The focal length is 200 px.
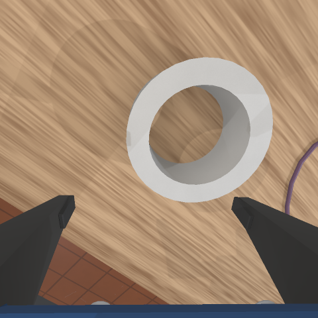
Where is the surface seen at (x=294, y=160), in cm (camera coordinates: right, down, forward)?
(14.3, 0.1, 22.0)

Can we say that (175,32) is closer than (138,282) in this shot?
Yes

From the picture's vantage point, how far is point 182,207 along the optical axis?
0.225m

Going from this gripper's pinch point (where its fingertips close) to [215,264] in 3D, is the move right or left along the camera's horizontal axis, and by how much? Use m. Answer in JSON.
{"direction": "right", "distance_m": 0.075}

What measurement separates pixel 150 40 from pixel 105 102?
65 mm

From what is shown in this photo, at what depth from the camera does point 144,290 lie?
0.265m

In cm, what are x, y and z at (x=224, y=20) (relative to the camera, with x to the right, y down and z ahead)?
(5.3, -11.4, 16.7)

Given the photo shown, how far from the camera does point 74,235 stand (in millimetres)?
222

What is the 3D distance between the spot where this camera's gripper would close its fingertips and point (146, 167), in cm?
4.5

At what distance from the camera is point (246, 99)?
0.143 meters

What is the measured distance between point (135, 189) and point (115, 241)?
74 millimetres

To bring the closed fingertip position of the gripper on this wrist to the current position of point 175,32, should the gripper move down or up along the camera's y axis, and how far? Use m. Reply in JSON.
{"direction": "up", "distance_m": 0.130}

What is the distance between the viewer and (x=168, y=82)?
13.3 centimetres

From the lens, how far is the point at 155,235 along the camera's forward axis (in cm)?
23.5

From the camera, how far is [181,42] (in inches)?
6.62

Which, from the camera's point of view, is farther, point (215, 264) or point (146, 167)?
point (215, 264)

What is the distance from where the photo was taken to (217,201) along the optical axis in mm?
228

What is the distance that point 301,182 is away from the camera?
23.1cm

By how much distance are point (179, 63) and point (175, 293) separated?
0.936ft

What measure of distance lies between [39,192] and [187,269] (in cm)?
20.6

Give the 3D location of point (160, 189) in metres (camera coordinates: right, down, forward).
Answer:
(0.000, 0.025, 0.160)

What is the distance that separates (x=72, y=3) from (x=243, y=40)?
14.4 cm

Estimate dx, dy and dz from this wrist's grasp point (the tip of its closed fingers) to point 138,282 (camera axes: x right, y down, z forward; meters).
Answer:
(-0.026, 0.140, 0.147)

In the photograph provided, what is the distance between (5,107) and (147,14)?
147mm
